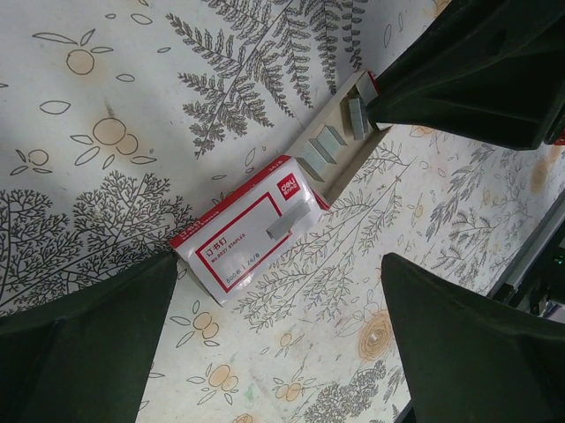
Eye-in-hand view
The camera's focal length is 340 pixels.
The side-to-side move that centers the gripper on the red-printed box at column 271, row 211 is 2 millimetres to the left.
Along where the gripper points, the separation between its tips and the red-printed box at column 271, row 211 is 24 millimetres.
